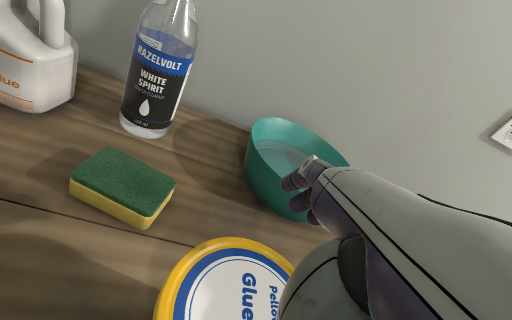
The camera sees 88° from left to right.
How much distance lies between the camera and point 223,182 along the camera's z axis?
0.42 m

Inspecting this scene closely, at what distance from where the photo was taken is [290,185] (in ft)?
0.65

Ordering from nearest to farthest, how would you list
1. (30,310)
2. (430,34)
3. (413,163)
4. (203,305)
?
(203,305), (30,310), (430,34), (413,163)

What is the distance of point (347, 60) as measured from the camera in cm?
49.9

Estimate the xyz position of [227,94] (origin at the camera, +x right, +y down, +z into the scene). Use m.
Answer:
(-0.057, -0.130, 0.532)

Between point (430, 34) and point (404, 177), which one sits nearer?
point (430, 34)

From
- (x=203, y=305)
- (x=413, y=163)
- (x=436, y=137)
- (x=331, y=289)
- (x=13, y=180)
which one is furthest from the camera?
(x=413, y=163)

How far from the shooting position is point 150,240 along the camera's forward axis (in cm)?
29.4

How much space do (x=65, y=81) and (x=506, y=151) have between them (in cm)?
90.8

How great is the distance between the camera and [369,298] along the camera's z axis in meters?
0.07

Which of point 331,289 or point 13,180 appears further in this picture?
point 13,180

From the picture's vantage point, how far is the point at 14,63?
0.985 feet

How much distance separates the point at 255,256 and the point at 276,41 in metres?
0.39

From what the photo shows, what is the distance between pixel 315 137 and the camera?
538 mm

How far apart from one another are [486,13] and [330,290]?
1.991ft

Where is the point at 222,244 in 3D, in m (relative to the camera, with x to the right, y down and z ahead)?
(-0.025, 0.063, 0.199)

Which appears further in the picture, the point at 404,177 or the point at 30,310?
the point at 404,177

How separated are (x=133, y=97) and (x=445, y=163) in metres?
0.71

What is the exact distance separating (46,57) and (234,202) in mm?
292

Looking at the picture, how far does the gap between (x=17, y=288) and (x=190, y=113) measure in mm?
371

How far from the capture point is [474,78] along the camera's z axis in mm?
528

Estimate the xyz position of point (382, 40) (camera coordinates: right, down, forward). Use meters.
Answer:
(0.226, -0.214, 0.479)

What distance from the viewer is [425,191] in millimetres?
718
